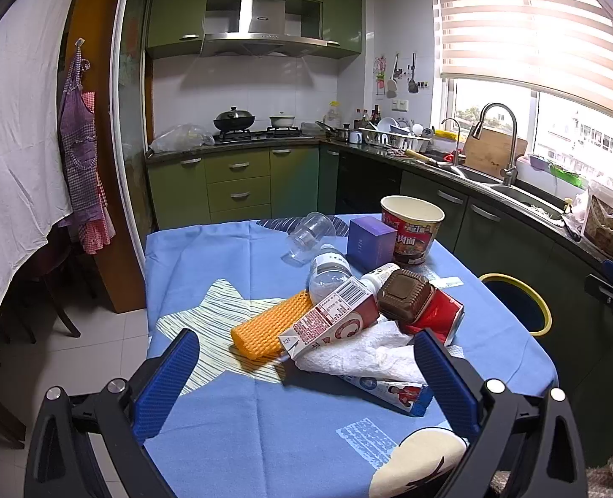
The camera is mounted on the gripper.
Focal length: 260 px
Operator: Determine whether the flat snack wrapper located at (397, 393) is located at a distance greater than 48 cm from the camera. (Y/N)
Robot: N
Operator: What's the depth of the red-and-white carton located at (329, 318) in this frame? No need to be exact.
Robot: about 11 in
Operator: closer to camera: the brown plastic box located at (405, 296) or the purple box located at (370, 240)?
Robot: the brown plastic box
